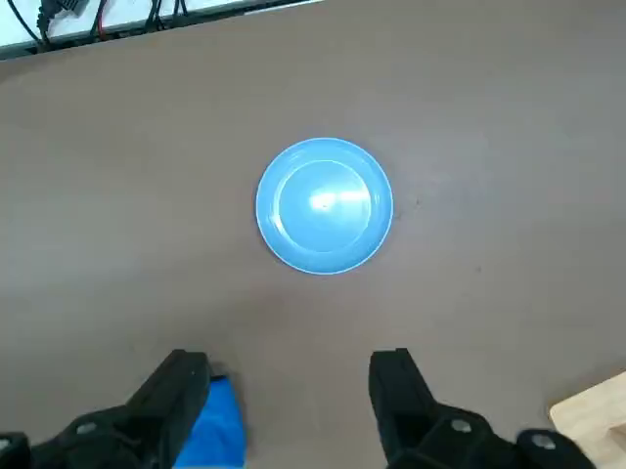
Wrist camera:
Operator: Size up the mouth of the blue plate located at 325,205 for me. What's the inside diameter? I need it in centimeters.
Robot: 19
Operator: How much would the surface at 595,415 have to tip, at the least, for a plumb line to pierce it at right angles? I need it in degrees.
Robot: 0
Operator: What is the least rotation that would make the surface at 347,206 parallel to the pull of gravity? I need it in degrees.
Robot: 89
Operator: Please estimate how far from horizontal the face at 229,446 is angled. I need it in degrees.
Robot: 23
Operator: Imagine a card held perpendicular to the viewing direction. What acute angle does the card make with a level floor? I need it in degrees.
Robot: 3
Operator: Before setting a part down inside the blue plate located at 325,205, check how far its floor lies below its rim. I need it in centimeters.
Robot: 2
